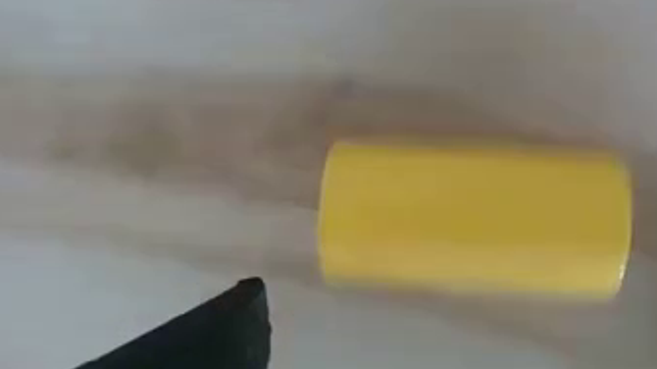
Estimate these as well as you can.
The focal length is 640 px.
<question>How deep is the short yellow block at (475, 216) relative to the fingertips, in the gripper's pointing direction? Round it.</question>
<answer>About 2 centimeters</answer>
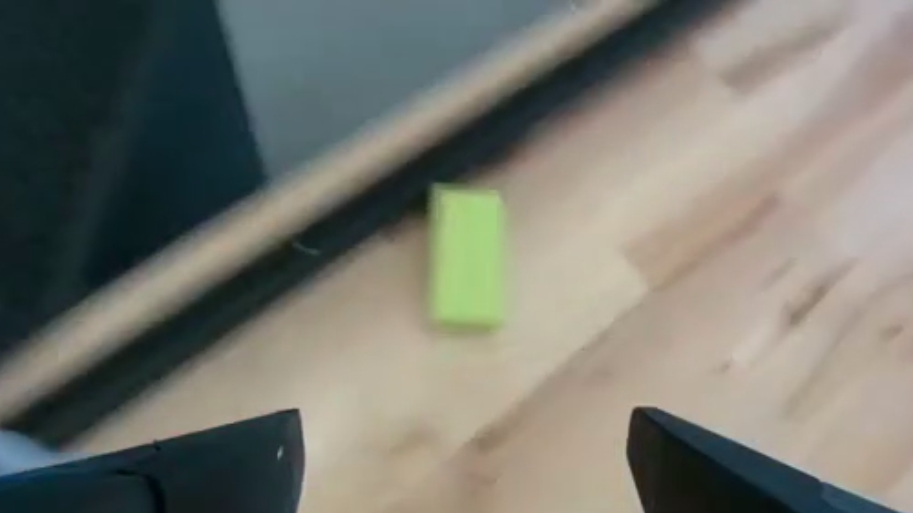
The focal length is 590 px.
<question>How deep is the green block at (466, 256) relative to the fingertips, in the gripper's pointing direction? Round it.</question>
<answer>About 16 centimeters</answer>
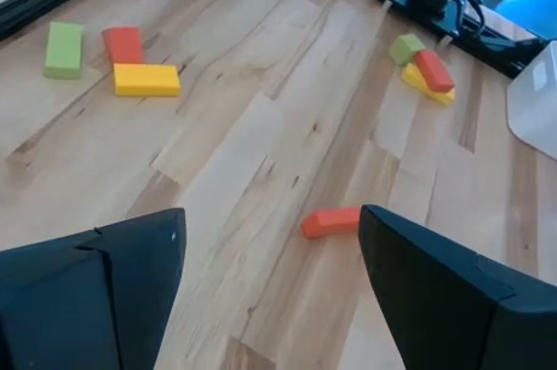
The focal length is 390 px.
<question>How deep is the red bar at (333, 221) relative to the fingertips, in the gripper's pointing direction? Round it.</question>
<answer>About 20 centimeters</answer>
